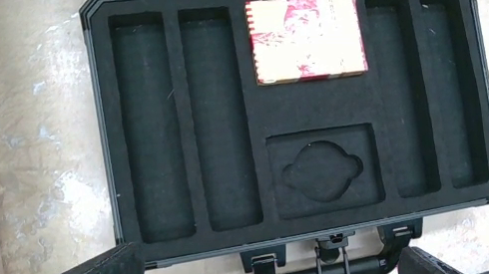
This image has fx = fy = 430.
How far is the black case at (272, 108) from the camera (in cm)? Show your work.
Real span ≈ 33.0 cm
Opposite edges: (101, 128), (488, 83)
Apparent span = √((488 − 101)² + (128 − 83)²) = 390 px
Distance = focal length × real span / apparent span = 430 × 33.0 / 390 = 36.4 cm
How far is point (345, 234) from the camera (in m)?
0.350
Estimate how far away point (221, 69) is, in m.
0.357
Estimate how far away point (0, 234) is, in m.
0.345
